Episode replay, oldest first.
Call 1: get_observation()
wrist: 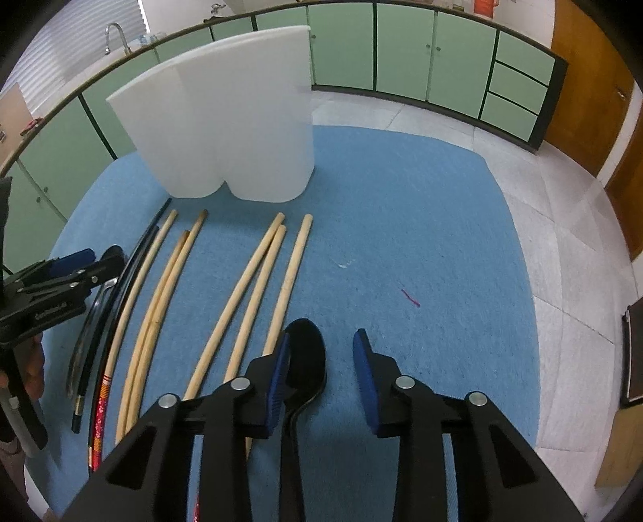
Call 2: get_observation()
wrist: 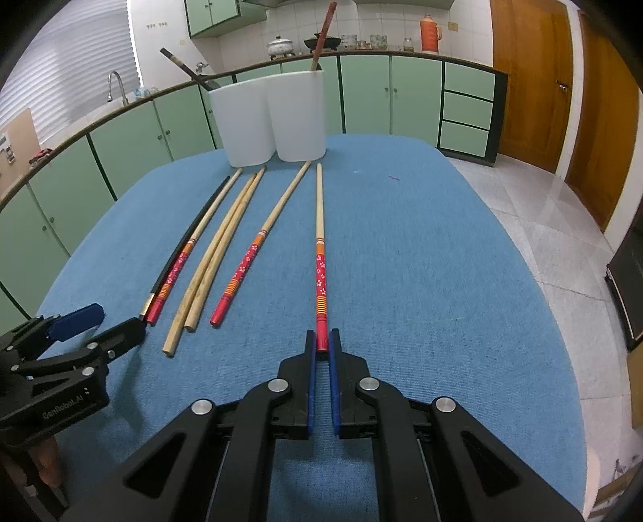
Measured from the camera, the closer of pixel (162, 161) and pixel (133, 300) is pixel (133, 300).
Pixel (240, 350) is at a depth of 0.13 meters.
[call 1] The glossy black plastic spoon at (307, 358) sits 0.11 meters from the camera.
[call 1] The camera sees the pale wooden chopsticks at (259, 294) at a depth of 0.14 meters.
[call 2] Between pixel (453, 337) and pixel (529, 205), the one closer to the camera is pixel (453, 337).
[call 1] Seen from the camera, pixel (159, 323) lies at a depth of 0.14 meters.
